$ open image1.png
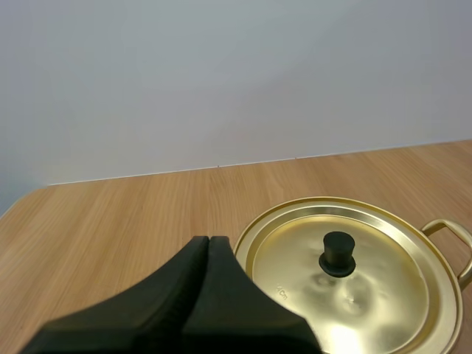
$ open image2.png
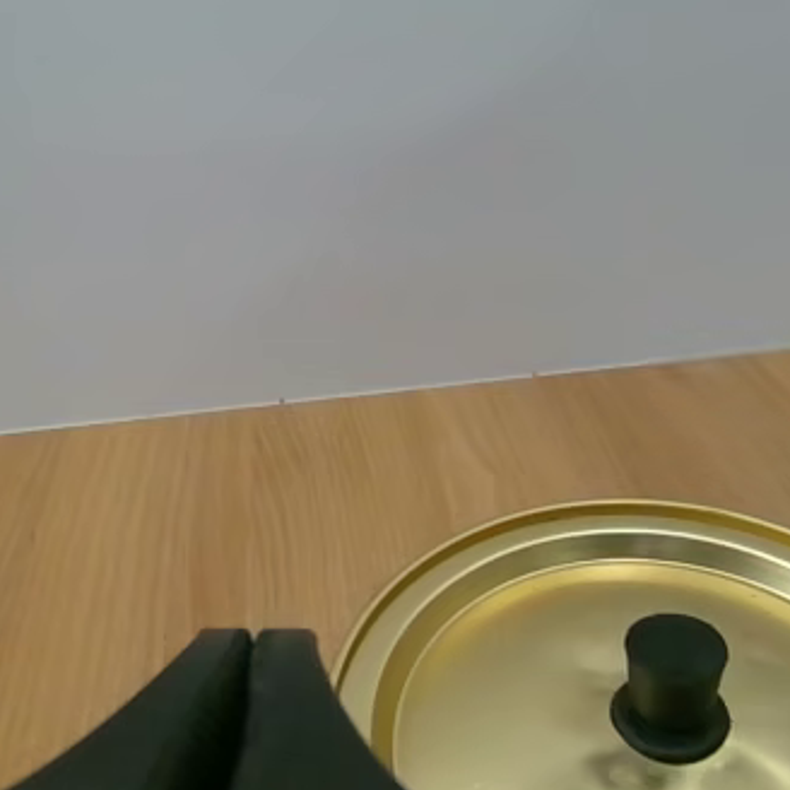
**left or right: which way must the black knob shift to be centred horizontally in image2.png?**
Left.

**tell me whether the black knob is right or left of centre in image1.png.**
Right.

